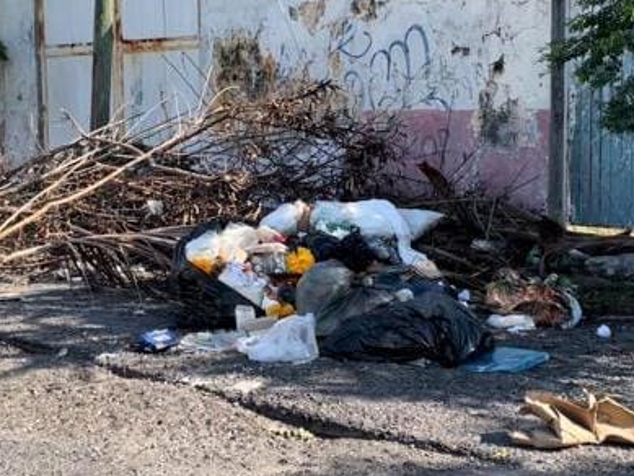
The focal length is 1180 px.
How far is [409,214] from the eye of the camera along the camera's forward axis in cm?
914

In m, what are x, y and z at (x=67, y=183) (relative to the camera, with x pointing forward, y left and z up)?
(10.09, 2.14, 0.47)

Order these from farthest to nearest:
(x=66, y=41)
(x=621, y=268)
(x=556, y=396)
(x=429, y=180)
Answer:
(x=66, y=41), (x=429, y=180), (x=621, y=268), (x=556, y=396)

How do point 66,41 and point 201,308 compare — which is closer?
point 201,308

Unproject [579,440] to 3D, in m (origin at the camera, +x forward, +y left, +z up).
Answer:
(4.86, -1.08, -0.83)

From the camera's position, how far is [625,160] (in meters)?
10.6

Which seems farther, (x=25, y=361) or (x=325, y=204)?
(x=325, y=204)

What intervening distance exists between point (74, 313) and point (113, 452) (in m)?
3.16

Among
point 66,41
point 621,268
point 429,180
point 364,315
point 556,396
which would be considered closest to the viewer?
point 556,396

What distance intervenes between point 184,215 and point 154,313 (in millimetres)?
1785

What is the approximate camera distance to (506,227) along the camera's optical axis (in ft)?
31.3

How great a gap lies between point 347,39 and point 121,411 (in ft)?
25.1

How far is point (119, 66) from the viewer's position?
15481mm

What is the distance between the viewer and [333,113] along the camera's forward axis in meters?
11.6

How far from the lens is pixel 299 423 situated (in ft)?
17.8

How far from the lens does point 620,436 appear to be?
16.0ft

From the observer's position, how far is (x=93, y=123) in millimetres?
12611

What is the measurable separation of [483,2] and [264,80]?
3.11m

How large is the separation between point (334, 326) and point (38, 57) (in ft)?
36.1

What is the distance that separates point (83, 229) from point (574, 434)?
5707 mm

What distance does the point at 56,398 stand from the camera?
5918mm

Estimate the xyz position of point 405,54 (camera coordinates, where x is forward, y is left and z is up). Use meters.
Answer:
(12.05, -0.90, 1.88)

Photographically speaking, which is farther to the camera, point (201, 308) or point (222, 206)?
point (222, 206)
